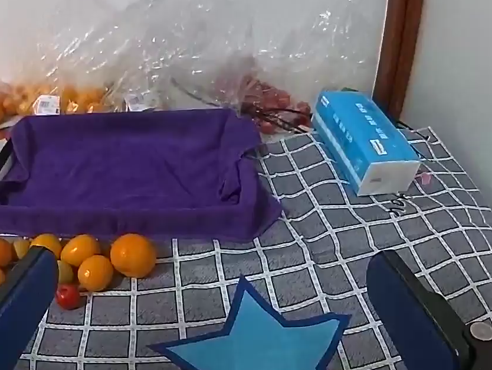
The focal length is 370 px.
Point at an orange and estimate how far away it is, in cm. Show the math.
Location: (132, 252)
Edge pixels: (110, 255), (156, 255)
Span in the image = 156 - 110 = 46 px
Actual span ≈ 4.3 cm
Distance from the camera = focal length · actual span / span in the image = 370 · 4.3 / 46 = 34.6 cm
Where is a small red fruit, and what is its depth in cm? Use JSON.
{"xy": [66, 295], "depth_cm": 28.8}
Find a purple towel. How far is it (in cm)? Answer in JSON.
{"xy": [158, 174], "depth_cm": 44.9}
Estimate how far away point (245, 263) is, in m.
0.33
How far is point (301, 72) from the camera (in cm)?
58.9
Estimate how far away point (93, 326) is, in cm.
28.0
